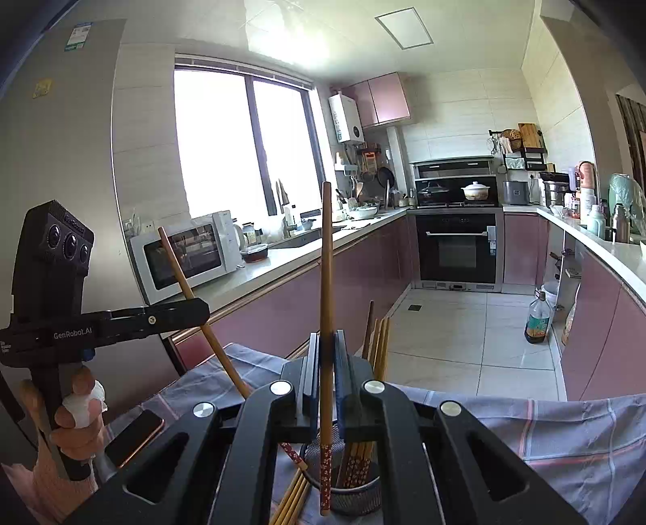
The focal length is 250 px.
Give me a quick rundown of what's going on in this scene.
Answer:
A black gripper is holding a wooden chopstick upright above a mesh holder with more chopsticks on a cloth-covered table. A second handheld gripper, gripped by a person, is at the left with another chopstick. Behind them is a kitchen with mauve cabinets, pale counters, an oven and a bright window.
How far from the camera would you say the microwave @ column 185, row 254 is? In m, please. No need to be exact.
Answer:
0.8 meters
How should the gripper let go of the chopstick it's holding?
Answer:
Keep it upright, lower it into the mesh holder, then open gently.
